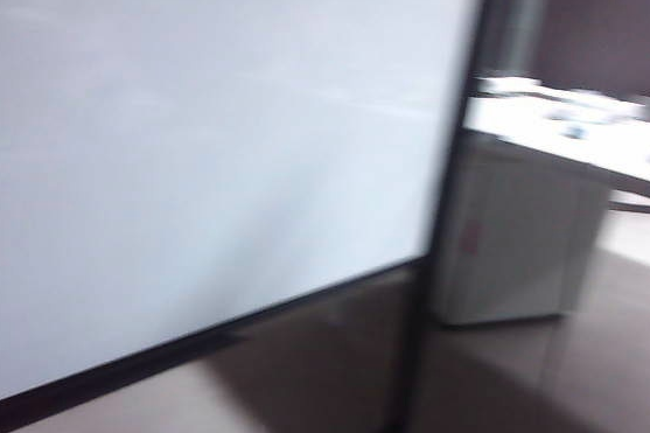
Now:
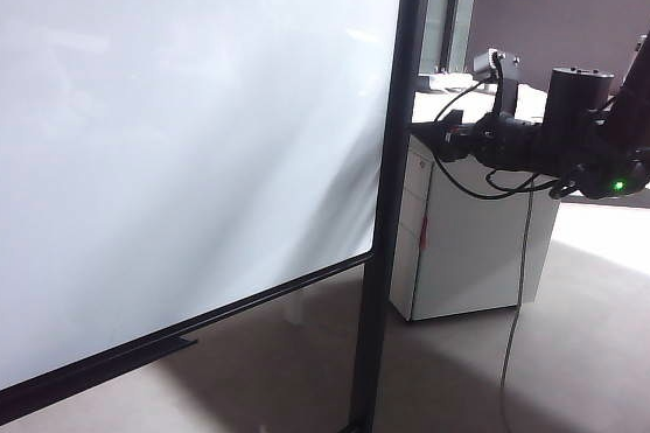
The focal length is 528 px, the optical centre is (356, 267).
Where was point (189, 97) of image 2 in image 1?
[249, 97]
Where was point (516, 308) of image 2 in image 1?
[557, 317]
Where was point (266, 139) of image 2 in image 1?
[322, 140]
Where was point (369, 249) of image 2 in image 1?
[417, 253]
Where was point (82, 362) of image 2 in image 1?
[136, 359]
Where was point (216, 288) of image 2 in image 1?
[266, 289]
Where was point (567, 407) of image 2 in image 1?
[611, 422]
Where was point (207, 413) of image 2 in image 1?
[243, 410]
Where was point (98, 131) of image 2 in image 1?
[161, 130]
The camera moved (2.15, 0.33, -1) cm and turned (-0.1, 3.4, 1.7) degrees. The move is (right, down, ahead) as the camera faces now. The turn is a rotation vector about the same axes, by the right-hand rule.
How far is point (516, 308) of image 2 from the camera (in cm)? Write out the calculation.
In image 1: (557, 317)
Lens distortion: small
With the camera's turn undone = (557, 317) rotated by (0.1, -3.4, -1.7) degrees = (523, 310)
Parallax in x = 523 - 516 = 7 px, too small to triangulate
Depth: about 195.2 cm
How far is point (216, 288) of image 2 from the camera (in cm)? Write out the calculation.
In image 1: (266, 289)
Lens distortion: small
With the camera's turn undone = (266, 289) rotated by (0.1, -3.4, -1.7) degrees = (234, 291)
Parallax in x = 234 - 216 = 18 px
Pixels from centre = 234 - 356 = -122 px
Depth = (focal length * move right - pixels from centre * move ahead) / parallax = (528 * 2.15 - (-122) * (-1)) / 18 = (1135.2 - 122) / 18 = 1013.2 / 18 = 56.3 cm
